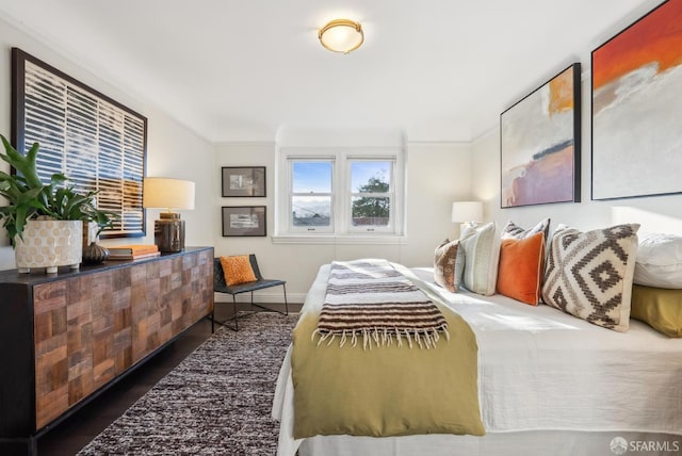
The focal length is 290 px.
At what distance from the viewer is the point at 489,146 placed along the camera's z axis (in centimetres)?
335

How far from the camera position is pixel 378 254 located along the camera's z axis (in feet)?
13.0

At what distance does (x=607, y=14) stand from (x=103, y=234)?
356 cm

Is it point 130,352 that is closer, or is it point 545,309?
point 545,309

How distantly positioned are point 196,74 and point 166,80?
32 cm

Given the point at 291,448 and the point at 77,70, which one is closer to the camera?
the point at 291,448

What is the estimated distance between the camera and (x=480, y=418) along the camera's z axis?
1.13 m

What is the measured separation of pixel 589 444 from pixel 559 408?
20 centimetres

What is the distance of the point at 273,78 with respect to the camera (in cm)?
268

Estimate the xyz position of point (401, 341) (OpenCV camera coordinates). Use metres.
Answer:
(0.24, 0.46, 1.18)

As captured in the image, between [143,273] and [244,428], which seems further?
[143,273]

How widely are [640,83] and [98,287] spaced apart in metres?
3.06

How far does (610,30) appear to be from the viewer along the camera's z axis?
174 cm

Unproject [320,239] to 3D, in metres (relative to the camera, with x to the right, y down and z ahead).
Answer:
(-0.28, 0.15, 3.99)

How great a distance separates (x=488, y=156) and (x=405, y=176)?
41.9 inches

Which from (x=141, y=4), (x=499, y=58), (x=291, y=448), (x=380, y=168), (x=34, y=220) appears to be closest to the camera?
(x=291, y=448)

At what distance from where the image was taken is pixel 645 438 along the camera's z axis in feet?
3.81

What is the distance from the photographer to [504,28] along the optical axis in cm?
194

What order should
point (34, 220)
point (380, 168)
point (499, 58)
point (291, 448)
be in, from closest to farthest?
point (291, 448), point (34, 220), point (499, 58), point (380, 168)

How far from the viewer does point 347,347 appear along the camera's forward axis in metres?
1.17

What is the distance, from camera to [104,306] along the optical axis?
5.28ft

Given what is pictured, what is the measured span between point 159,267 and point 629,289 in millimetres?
2670

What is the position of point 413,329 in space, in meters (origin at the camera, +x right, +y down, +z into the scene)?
(0.30, 0.42, 1.22)
